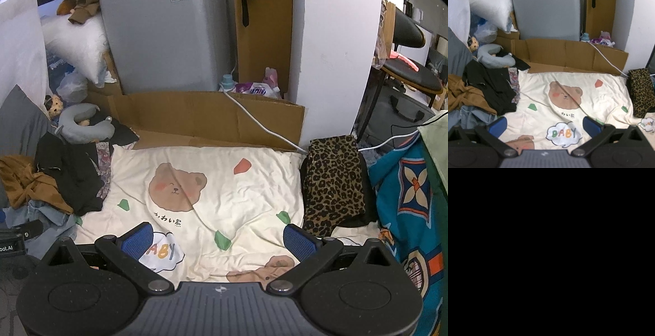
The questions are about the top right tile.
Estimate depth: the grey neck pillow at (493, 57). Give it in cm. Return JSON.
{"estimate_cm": 63.0}
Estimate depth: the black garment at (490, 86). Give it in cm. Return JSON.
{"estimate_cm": 55.6}
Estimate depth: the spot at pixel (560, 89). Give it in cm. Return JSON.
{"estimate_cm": 66.2}
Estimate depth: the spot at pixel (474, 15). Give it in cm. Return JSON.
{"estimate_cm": 61.1}
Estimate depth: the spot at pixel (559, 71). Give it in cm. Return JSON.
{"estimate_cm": 80.5}
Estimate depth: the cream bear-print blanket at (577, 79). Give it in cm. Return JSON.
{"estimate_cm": 73.0}
